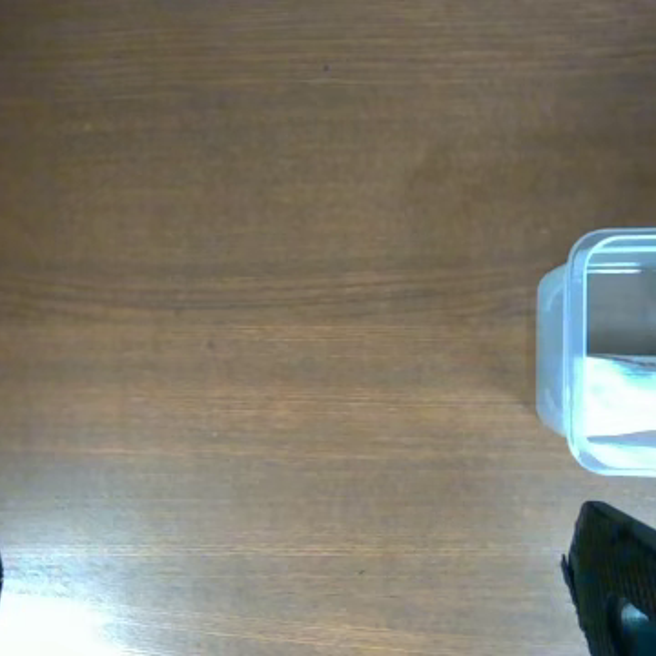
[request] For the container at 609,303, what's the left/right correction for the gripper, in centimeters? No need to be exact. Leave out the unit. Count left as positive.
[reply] -22
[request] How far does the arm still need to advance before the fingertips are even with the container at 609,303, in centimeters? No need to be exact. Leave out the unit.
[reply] 31
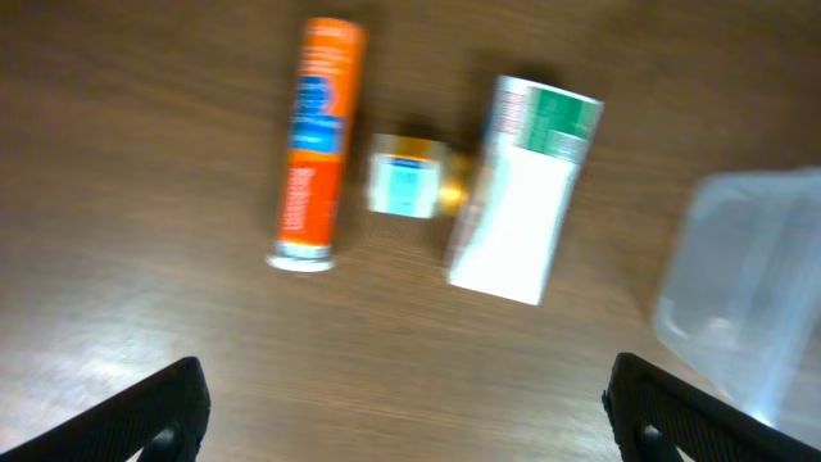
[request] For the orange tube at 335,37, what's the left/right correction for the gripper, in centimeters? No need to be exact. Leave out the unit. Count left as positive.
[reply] 4
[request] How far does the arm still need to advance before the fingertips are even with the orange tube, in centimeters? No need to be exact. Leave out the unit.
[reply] 17
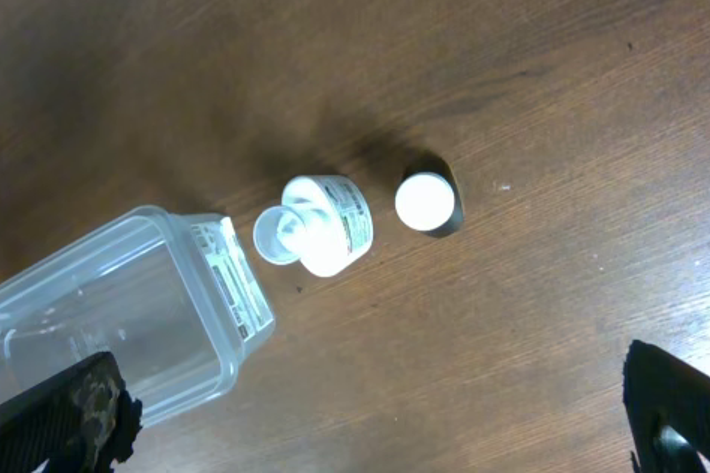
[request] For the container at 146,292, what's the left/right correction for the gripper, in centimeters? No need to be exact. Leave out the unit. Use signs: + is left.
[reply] 19
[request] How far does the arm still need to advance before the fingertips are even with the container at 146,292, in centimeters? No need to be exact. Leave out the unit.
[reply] 28
